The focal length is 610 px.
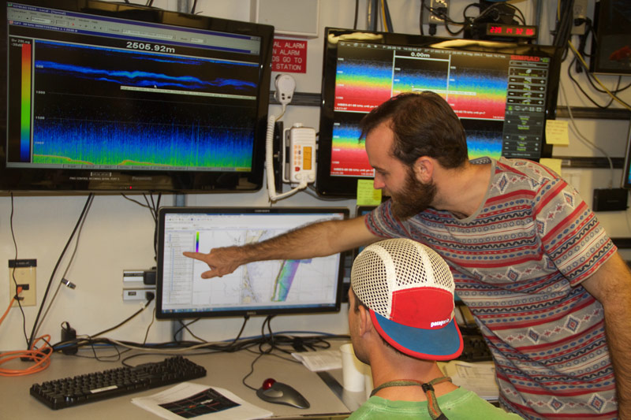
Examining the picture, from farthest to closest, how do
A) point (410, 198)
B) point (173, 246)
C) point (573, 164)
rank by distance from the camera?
point (573, 164), point (173, 246), point (410, 198)

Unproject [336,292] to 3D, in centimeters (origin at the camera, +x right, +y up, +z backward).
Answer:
(8, -31, -232)

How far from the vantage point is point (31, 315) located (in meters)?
2.12

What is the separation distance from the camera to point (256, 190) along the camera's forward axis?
2.24 meters

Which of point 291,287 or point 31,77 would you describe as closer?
point 31,77

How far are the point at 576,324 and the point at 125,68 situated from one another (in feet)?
5.04

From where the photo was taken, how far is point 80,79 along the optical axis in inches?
73.5

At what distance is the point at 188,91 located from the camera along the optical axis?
6.64ft

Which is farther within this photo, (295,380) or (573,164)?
(573,164)

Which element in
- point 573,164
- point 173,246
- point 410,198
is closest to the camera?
point 410,198

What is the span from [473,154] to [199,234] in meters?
1.10

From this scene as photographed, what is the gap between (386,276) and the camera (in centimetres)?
118

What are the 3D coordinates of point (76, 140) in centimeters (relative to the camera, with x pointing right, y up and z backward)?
(-74, 21, -189)

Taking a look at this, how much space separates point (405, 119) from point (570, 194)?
0.47 metres

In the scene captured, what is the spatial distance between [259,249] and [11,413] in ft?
2.83

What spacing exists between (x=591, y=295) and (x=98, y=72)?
62.3 inches

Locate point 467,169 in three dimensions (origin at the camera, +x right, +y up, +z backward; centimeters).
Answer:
(42, 11, -172)

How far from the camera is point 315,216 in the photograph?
2225mm

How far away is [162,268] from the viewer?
2.08 m

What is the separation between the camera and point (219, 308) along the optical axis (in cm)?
218

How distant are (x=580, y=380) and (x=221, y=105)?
4.57 ft

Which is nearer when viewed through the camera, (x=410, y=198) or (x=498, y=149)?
(x=410, y=198)

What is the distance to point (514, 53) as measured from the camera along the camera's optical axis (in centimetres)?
240
